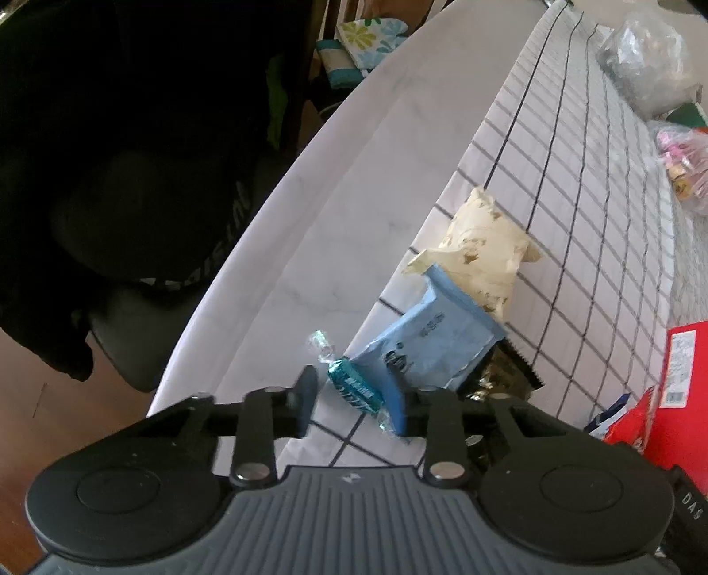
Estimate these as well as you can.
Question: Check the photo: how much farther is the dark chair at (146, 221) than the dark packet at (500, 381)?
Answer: 15.1 cm

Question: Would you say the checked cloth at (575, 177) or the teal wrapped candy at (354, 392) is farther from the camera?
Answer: the checked cloth

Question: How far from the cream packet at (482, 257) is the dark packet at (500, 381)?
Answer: 6.8 cm

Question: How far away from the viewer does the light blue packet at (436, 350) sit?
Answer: 16.5 cm

